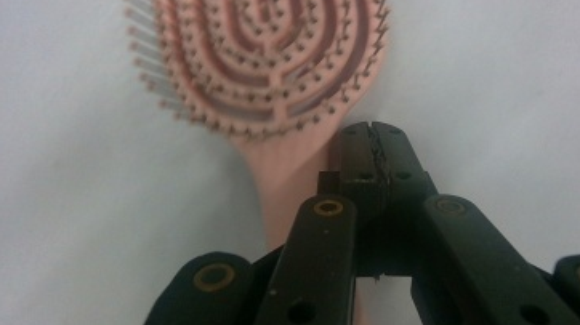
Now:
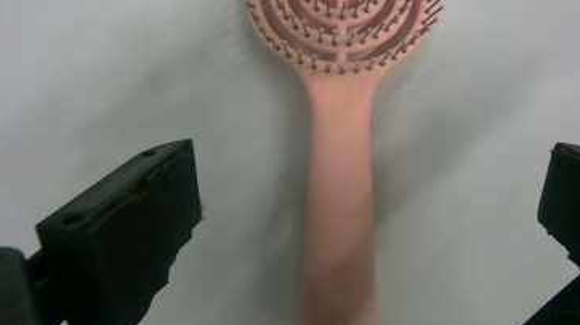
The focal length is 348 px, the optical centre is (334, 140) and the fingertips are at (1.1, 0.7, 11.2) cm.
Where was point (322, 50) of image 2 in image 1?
[255, 110]
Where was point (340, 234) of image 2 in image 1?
out of view
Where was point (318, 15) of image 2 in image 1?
[242, 68]
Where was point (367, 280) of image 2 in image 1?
out of view
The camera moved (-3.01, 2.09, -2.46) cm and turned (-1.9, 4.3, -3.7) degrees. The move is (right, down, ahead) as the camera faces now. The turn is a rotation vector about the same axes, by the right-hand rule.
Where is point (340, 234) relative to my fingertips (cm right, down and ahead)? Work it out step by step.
In image 1: out of view, so can't triangulate
Depth by eye ~ 10.1 cm
Right of the camera = (x - centre x) * depth / focal length = (340 - 334) * 10.1 / 348 = 0.2 cm
Down from the camera = (y - centre y) * depth / focal length = (234 - 140) * 10.1 / 348 = 2.7 cm
From the fingertips = (right, down, depth) - fingertips = (0.2, 2.7, 10.1) - (1.1, 0.7, 11.2) = (-0.9, 2.0, -1.1) cm
Between the fingers? maybe
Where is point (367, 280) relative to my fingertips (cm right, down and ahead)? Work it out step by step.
In image 1: out of view, so can't triangulate
Depth by eye ~ 10.1 cm
Right of the camera = (x - centre x) * depth / focal length = (367 - 334) * 10.1 / 348 = 1.0 cm
Down from the camera = (y - centre y) * depth / focal length = (280 - 140) * 10.1 / 348 = 4.1 cm
From the fingertips = (right, down, depth) - fingertips = (1.0, 4.1, 10.1) - (1.1, 0.7, 11.2) = (-0.1, 3.4, -1.1) cm
Between the fingers? no
